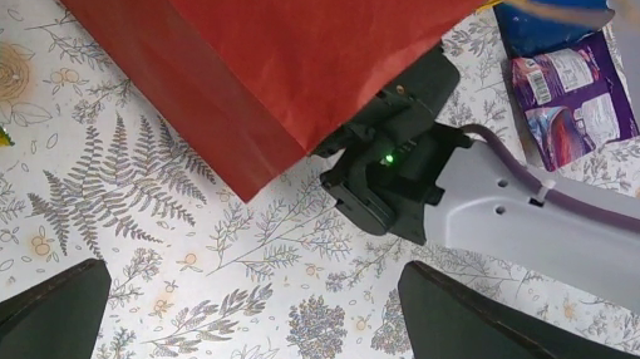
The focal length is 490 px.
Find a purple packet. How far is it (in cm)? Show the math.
Pixel: (569, 89)
Endpoints: (554, 51), (592, 150)
Span in the image = √((592 − 554)² + (150 − 51)²) = 106 px
Real span ≈ 12.1 cm
Depth = focal length × real span / span in the image = 490 × 12.1 / 106 = 55.9 cm
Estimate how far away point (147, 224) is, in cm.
36.7
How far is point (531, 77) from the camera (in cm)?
52.7
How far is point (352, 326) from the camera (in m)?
0.437
